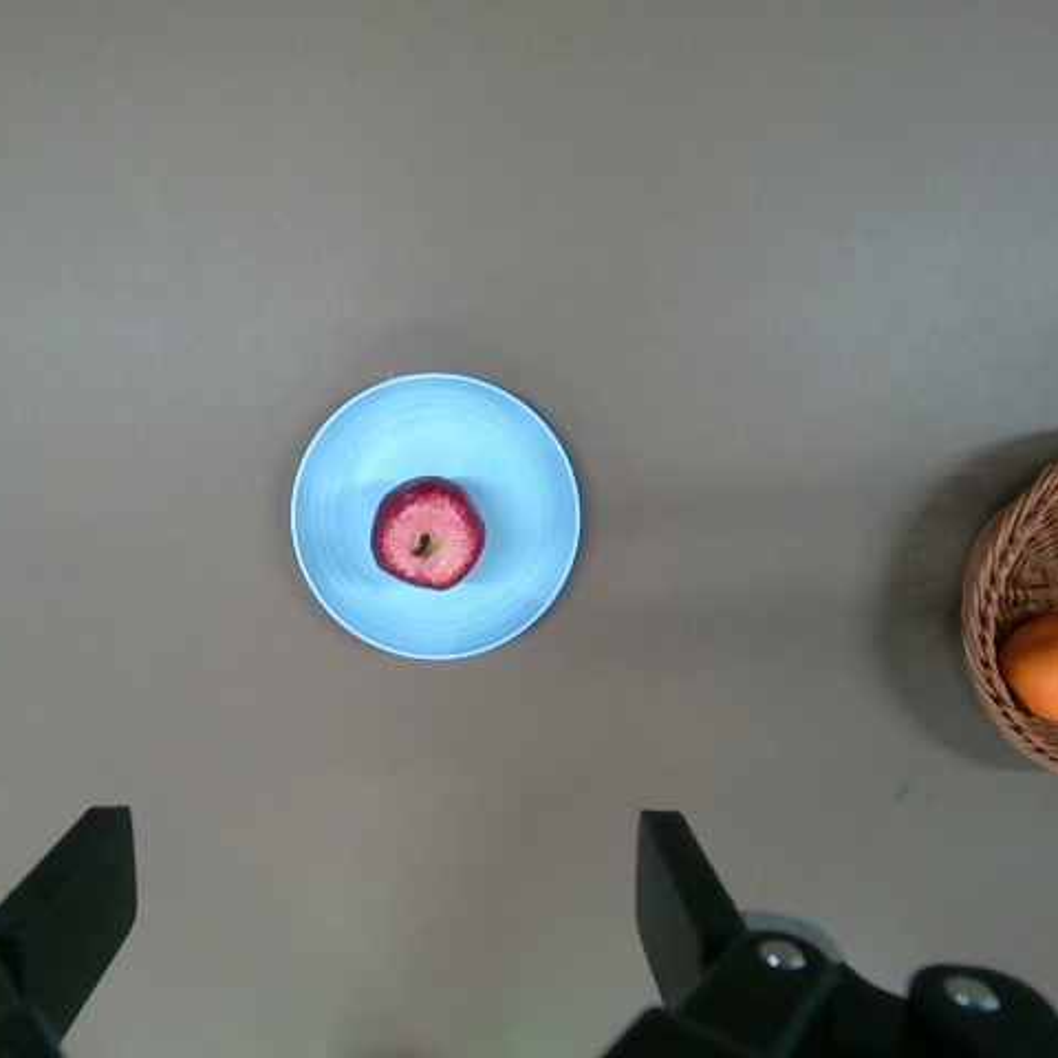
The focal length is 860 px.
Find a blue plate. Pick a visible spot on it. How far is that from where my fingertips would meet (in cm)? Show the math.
Where the fingertips would meet: at (385, 861), depth ≈ 16.4 cm
Blue plate: at (455, 428), depth ≈ 59.3 cm
Ahead = object depth - fingertip depth = 59.3 - 16.4 = 42.9 cm
Right of the fingertips ≈ 2.1 cm
Down from the fingertips ≈ -13.8 cm
Total distance = sqrt(ahead^2 + right^2 + down^2) = sqrt(42.9^2 + 2.1^2 + (-13.8)^2) = 45.1 cm
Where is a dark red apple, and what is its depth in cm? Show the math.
Location: (428, 530)
Edge pixels: (378, 507), (479, 557)
Apparent size = sqrt((479 - 378)^2 + (557 - 507)^2) = 113 px
True size ≈ 7.0 cm
Depth = focal length * true size / apparent size = 860 * 7.0 / 113 = 53.3 cm
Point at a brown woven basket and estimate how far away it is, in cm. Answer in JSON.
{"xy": [1056, 552], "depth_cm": 58.9}
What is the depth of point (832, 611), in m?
0.62
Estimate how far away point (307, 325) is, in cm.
59.3
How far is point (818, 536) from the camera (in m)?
0.61
